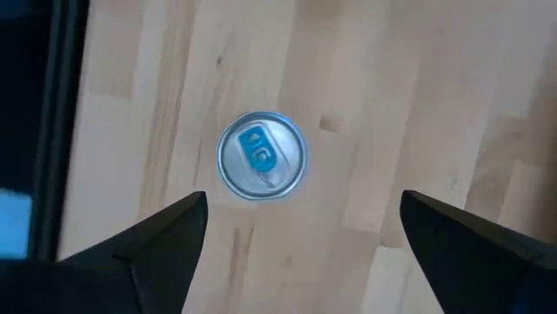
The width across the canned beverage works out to 92 millimetres.
